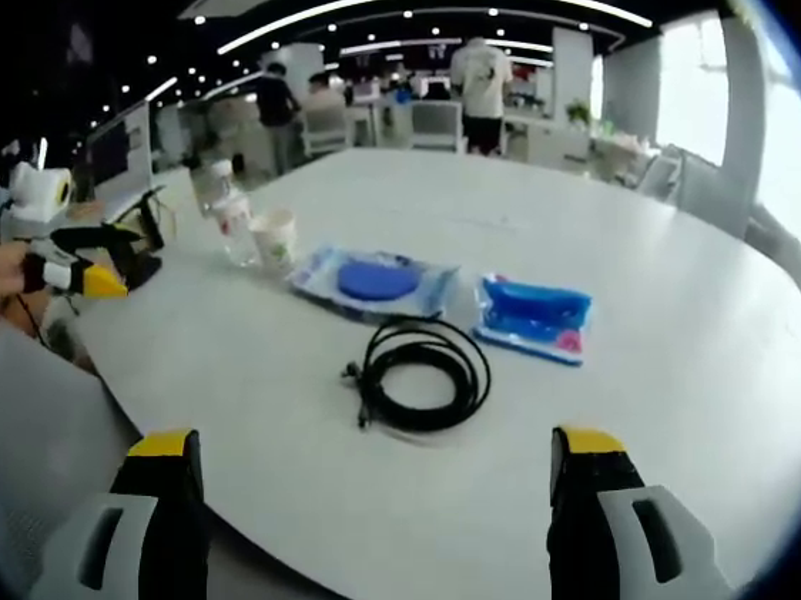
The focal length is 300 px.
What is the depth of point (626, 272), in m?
0.374
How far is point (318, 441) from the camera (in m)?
0.233
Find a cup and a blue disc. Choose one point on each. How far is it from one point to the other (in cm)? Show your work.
Cup: at (274, 233), depth: about 39.9 cm
Blue disc: at (359, 280), depth: about 38.7 cm
Difference across the image: about 13.9 cm
Depth difference = 39.9 - 38.7 = 1.2 cm
Total distance = sqrt(difference across the image^2 + depth difference^2) = sqrt(13.9^2 + 1.2^2) = 14.0 cm
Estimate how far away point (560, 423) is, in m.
0.216
